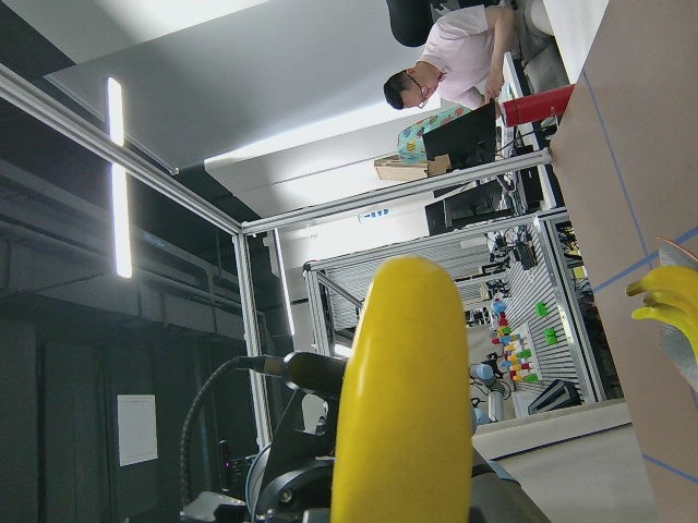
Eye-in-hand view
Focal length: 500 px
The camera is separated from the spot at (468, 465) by 13.7 cm.
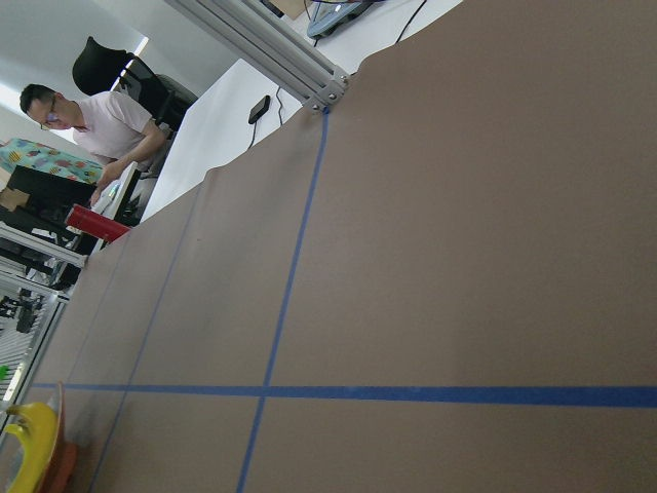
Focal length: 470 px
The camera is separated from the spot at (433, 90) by 44.5 cm.
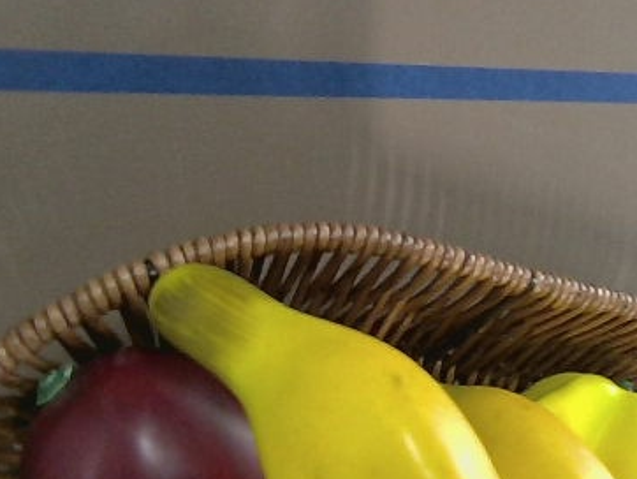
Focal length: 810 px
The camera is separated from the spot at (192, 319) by 16.8 cm.
